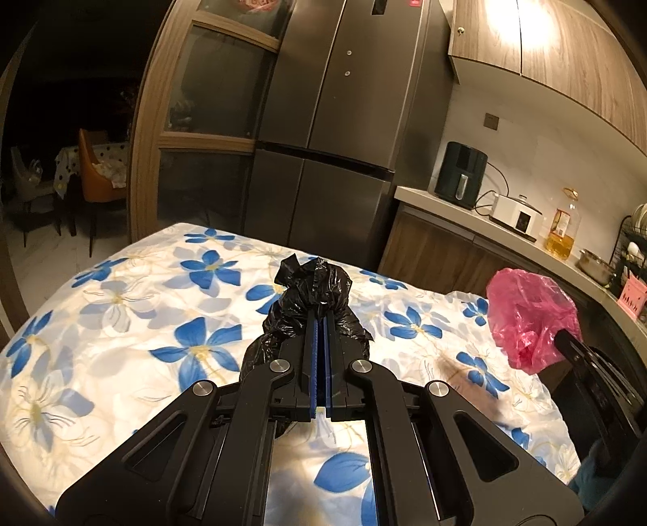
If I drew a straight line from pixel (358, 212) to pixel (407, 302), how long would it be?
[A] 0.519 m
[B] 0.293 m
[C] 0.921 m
A

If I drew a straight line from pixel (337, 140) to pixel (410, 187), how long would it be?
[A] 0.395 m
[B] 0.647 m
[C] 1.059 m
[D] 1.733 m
A

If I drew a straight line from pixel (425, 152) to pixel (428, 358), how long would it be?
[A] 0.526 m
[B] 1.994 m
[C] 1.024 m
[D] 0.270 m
C

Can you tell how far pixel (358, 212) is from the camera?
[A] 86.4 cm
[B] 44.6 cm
A

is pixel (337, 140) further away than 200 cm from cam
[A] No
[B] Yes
A

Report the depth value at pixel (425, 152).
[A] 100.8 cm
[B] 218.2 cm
A

